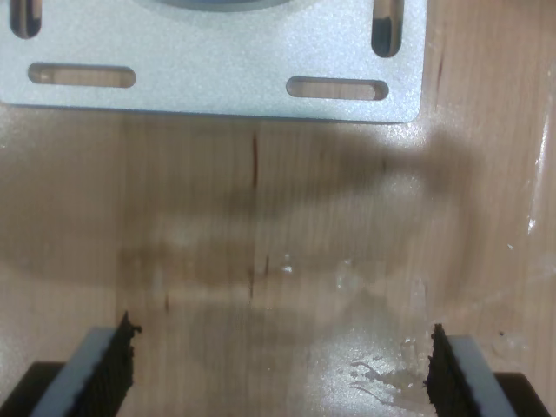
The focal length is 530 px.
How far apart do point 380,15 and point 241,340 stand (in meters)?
0.113

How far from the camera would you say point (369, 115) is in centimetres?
16.4

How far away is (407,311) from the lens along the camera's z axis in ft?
0.583

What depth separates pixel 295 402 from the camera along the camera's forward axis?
180 mm

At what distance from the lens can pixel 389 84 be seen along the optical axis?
163 mm

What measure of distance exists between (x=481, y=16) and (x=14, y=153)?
0.496ft

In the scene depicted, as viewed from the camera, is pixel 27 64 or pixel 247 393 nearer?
pixel 27 64

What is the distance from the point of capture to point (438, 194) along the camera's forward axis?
0.568ft

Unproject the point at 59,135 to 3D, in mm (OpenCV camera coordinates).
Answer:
(-70, -22, 165)

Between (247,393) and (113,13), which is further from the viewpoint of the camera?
(247,393)

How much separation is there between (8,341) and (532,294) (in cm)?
17.4

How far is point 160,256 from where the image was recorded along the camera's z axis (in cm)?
17.2

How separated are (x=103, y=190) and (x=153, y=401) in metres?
0.072

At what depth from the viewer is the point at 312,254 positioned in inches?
6.84

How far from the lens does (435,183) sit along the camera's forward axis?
0.173 metres

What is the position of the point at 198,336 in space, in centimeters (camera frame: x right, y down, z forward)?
(-2.8, 4.3, 17.6)

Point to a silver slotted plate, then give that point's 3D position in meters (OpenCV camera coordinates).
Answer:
(216, 78), at (-0.020, -0.039, 0.161)

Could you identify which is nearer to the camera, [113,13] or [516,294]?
[113,13]
